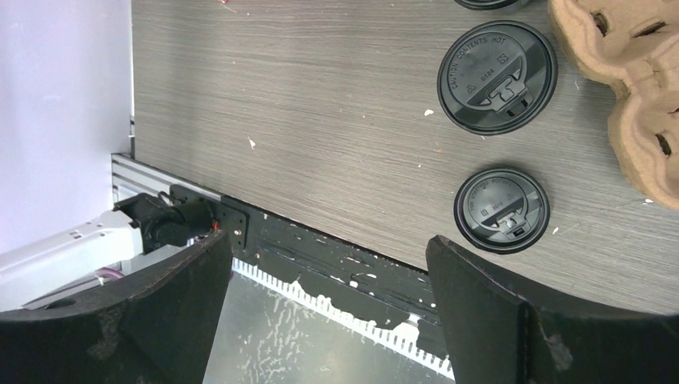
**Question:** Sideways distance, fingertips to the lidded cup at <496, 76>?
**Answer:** right by 5.2 in

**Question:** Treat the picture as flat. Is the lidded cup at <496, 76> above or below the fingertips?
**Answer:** above

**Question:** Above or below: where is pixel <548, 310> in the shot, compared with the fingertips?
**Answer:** below

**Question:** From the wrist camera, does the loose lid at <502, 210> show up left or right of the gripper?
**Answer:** right

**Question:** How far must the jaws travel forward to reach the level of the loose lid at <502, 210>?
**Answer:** around 5.6 in

